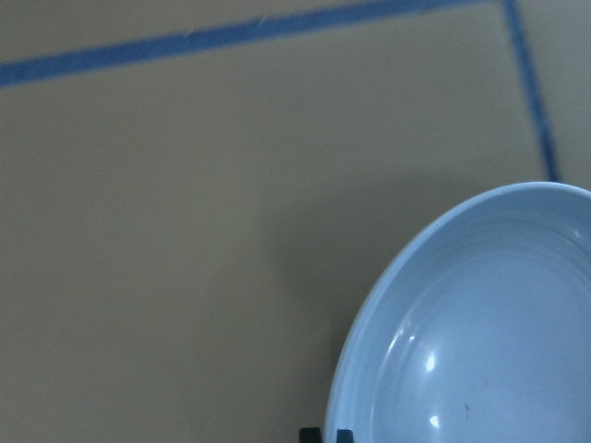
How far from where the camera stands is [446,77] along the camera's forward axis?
22.3 centimetres

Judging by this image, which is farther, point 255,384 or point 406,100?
point 406,100

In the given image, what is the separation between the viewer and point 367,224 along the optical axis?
0.680 feet

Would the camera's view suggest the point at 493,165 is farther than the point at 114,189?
Yes

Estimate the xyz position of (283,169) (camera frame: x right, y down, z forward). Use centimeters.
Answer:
(-0.6, -2.6, 20.1)

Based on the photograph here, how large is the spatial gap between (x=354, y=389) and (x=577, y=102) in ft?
0.661

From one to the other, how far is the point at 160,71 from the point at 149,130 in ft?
0.091

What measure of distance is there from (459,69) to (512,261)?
0.337 ft

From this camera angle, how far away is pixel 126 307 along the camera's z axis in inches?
7.18

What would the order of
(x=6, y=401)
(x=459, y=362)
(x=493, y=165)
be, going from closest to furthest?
(x=6, y=401) < (x=459, y=362) < (x=493, y=165)

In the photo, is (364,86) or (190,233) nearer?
(190,233)

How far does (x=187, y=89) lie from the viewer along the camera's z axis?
0.195m

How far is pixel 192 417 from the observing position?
0.605 ft

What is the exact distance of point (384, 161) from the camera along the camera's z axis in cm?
21.2

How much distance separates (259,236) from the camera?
0.643ft

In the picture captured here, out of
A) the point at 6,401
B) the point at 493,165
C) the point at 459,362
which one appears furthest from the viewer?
the point at 493,165

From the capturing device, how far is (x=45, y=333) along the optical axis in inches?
6.92

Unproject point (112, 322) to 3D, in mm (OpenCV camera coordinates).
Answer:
(-77, 42, 181)

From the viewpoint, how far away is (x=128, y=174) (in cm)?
18.7

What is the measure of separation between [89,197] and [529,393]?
22.3 centimetres

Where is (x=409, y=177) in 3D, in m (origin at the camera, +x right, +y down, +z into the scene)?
(0.057, -0.023, 0.214)

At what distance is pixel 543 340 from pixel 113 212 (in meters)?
0.211

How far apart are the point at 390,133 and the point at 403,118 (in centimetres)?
1.1
